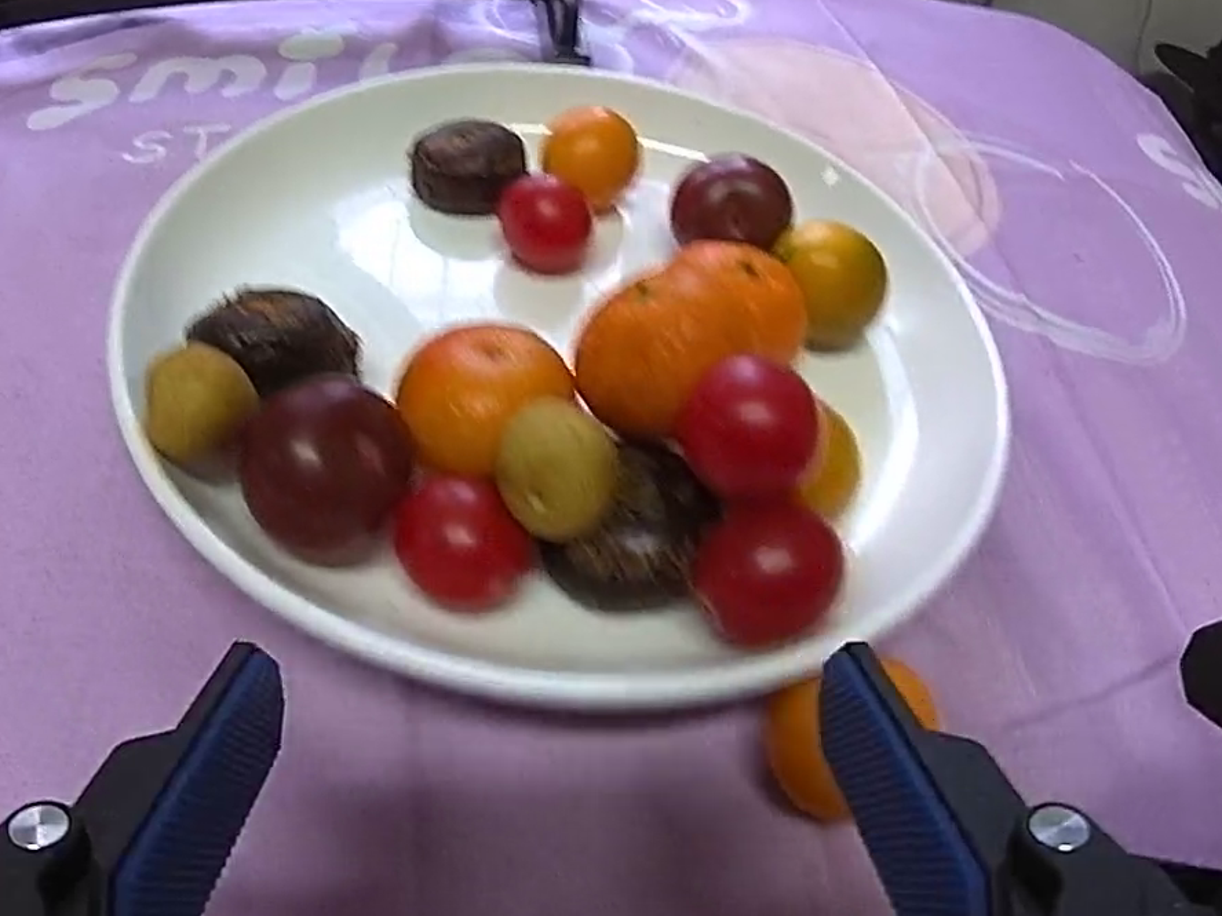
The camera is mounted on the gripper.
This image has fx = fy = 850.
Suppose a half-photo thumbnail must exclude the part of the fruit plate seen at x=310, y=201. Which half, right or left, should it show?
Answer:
Right
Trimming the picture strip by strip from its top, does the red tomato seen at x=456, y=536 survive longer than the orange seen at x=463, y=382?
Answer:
Yes
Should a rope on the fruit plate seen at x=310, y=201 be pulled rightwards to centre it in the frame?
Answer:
Yes
